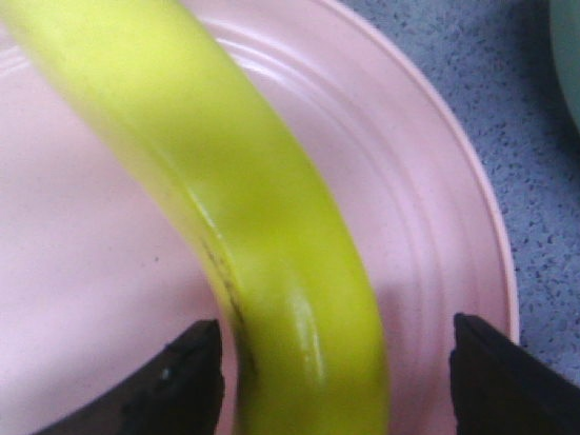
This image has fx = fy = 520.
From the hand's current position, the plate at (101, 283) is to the left.
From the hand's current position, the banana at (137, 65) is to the left.
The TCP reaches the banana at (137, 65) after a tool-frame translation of 4 cm left, 7 cm up and 2 cm forward.
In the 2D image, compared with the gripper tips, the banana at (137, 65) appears higher.
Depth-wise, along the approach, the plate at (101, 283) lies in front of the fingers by 3 cm.
